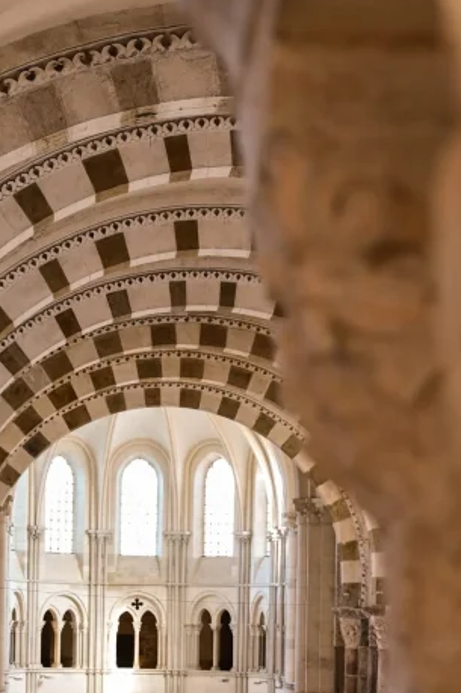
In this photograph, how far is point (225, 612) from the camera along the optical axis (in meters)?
36.0

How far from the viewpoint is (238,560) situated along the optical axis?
1407 inches

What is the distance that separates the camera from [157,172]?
12.5m

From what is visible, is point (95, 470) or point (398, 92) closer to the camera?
point (398, 92)

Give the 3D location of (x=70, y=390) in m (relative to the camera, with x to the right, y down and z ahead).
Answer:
(-2.08, 0.57, 21.76)

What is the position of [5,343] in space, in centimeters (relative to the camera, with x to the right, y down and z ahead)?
(-206, -3, 1534)

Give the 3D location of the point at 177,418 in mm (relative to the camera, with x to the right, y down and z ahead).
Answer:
(-1129, 1549, 35713)

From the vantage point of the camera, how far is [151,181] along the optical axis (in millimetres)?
12590

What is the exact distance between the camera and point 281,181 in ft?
7.20

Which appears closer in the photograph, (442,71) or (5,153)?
(442,71)

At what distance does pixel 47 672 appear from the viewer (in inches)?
1400

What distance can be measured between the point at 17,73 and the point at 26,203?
205 cm

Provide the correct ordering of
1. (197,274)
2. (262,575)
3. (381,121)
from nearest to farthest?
(381,121) → (197,274) → (262,575)

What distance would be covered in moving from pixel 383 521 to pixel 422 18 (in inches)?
31.6

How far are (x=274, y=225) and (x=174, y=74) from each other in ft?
30.3

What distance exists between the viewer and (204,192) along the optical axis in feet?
49.9

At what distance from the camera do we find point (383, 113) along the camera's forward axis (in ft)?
7.38

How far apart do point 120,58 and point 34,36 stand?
0.55 metres

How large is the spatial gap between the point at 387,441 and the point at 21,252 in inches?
472

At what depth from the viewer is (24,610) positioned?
3528 centimetres

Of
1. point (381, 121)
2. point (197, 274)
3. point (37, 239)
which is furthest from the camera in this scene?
point (197, 274)

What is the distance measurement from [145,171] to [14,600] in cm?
2383

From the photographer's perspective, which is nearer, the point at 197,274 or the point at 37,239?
the point at 37,239
